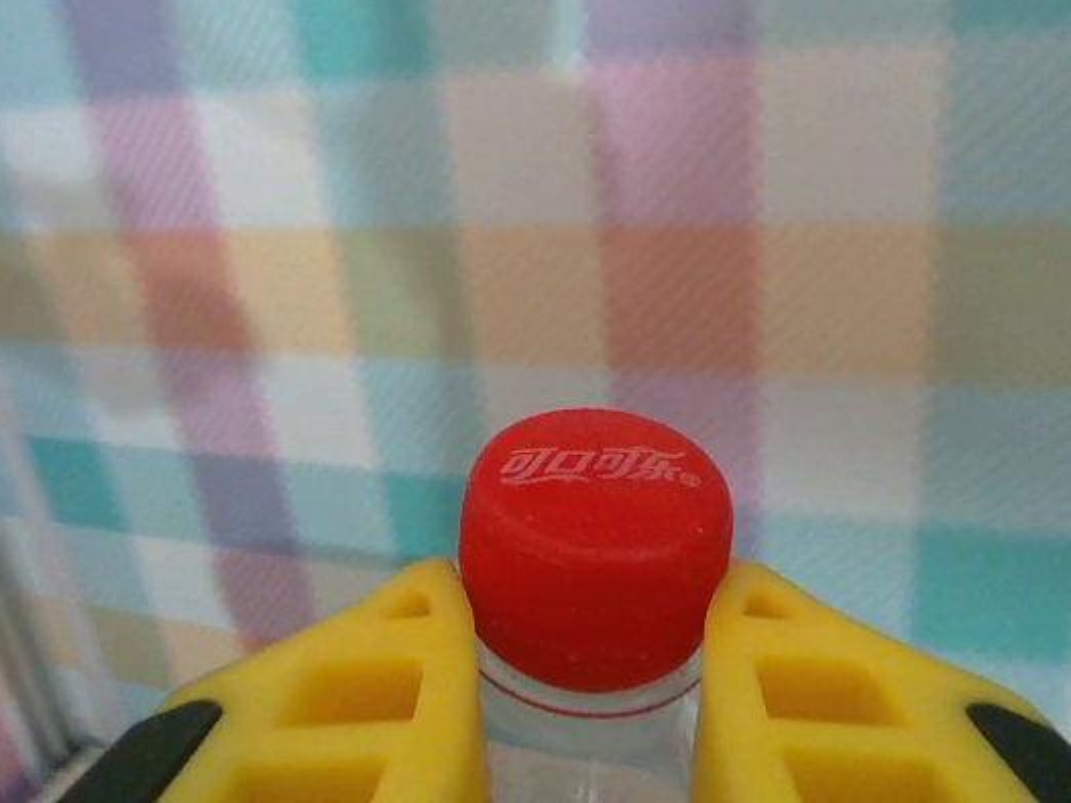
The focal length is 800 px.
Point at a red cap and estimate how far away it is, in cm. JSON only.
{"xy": [595, 543], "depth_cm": 7.7}
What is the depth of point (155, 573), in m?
0.680
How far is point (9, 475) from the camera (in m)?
0.696
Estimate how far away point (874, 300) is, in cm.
41.5
